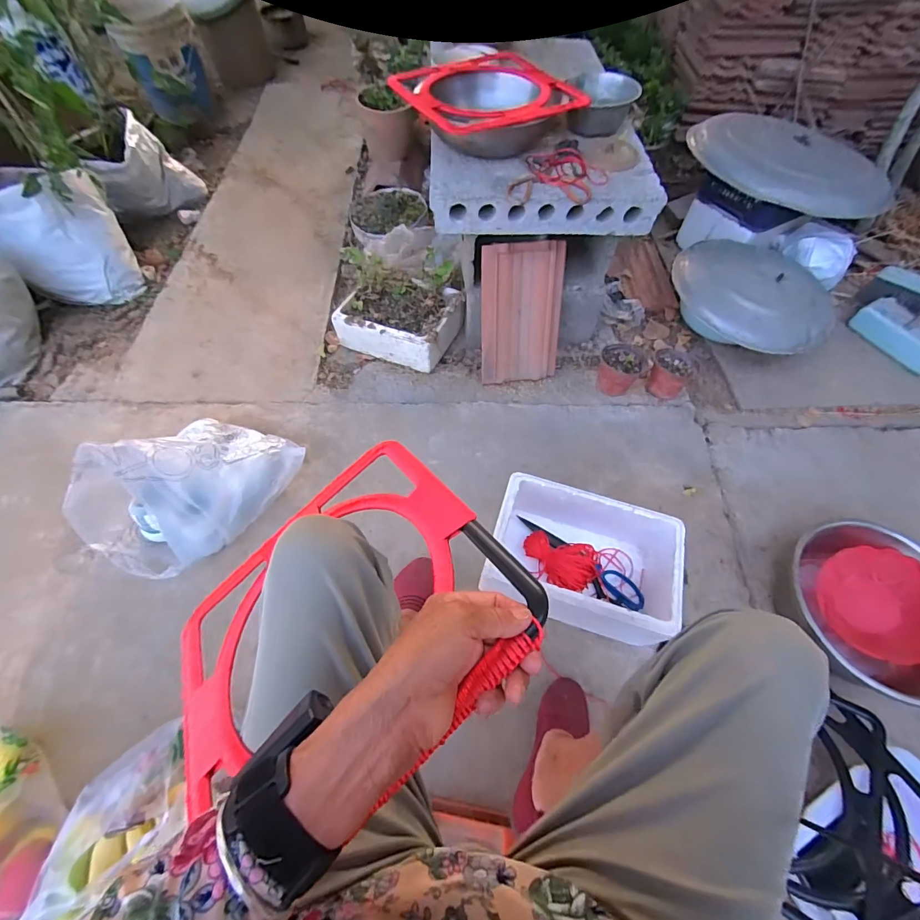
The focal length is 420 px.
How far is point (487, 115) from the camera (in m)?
0.897
